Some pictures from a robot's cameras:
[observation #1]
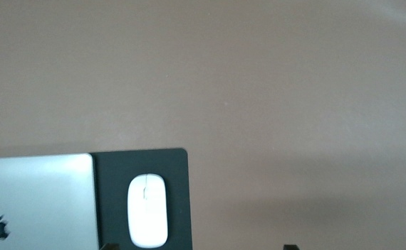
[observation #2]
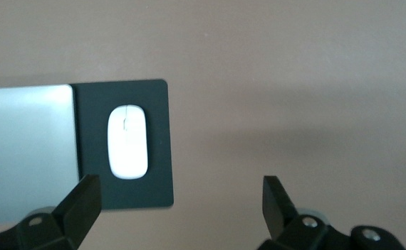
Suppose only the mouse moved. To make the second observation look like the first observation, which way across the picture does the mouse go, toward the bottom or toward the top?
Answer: toward the bottom
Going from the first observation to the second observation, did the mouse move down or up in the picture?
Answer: up
